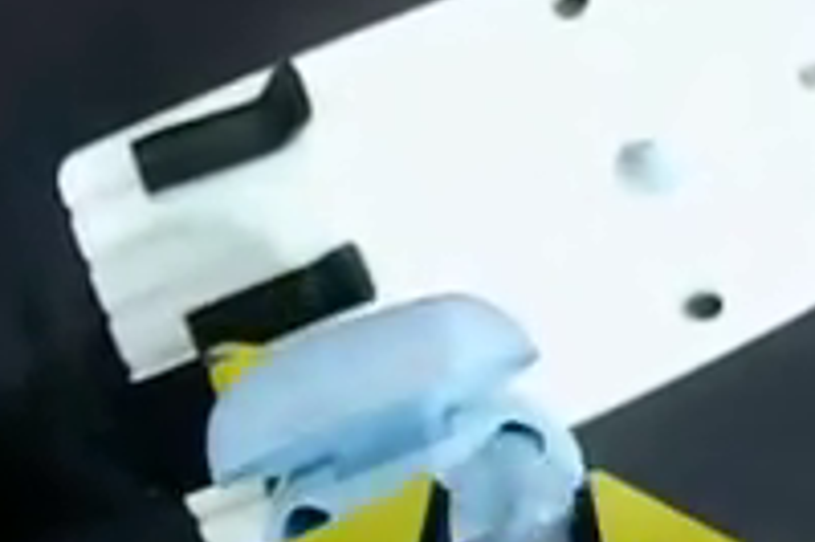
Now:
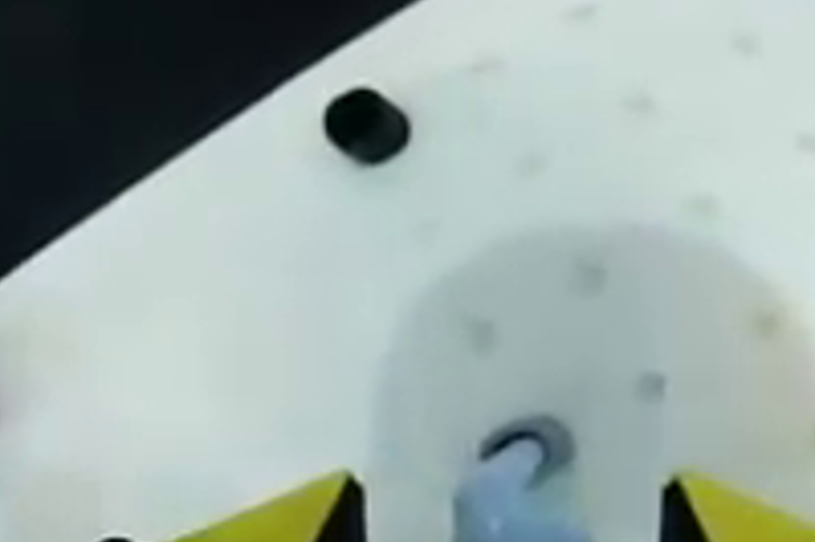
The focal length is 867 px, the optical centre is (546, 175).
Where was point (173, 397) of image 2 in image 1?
[441, 127]
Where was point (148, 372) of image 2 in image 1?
[425, 113]
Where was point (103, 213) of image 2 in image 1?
[392, 24]
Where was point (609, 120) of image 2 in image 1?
[672, 24]
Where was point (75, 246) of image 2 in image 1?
[369, 40]
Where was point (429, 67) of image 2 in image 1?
out of view
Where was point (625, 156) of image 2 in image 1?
[678, 41]
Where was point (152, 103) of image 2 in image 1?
out of view
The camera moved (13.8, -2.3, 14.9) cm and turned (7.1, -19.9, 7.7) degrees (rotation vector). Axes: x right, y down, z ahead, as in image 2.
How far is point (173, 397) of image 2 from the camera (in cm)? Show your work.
Same point in image 1: (441, 127)
Lens distortion: too large to triangulate
Depth by eye: about 14.6 cm
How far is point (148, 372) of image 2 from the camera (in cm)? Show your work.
Same point in image 1: (425, 113)
Lens distortion: too large to triangulate
Depth by eye: about 14.9 cm
